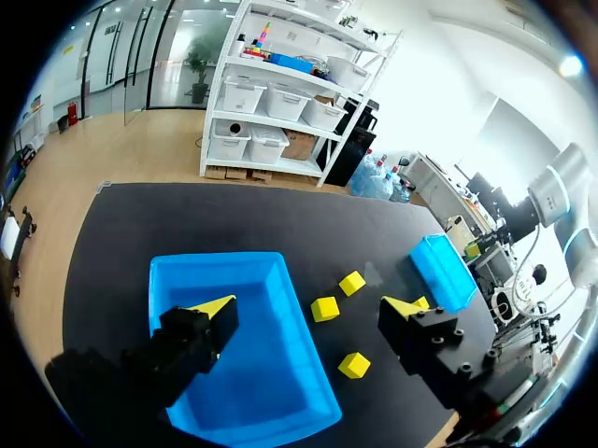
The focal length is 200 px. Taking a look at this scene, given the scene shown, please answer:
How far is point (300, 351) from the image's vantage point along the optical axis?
0.206 meters

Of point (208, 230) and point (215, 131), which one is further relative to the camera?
point (215, 131)

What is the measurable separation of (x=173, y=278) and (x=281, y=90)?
150.2cm

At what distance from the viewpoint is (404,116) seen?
2.056 metres

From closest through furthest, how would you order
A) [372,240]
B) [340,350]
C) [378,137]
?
[340,350] < [372,240] < [378,137]

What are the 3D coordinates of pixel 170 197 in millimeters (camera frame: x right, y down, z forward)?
(-272, -61, 317)

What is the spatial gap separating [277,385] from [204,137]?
148.9cm

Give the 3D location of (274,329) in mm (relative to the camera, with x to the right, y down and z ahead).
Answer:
(-47, 142, 248)

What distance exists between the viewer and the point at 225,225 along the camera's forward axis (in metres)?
0.335

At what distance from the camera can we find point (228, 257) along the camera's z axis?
0.732 ft

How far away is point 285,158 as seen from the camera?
172.3cm

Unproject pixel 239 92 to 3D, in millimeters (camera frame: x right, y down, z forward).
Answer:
(-448, -888, 1011)

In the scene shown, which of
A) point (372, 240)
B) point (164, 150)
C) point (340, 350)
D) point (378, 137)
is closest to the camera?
point (340, 350)

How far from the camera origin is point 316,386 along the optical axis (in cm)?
17.4

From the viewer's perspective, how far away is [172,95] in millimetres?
1841

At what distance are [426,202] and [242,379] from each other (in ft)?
11.334

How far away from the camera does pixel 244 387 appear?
0.176 meters

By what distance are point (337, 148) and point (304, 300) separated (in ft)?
5.191

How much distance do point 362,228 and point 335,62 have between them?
4.750 feet

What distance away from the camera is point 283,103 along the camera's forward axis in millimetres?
1185

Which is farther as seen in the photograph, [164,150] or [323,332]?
[164,150]

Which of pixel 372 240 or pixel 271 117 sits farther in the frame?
pixel 271 117

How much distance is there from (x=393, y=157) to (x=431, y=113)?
0.946 m
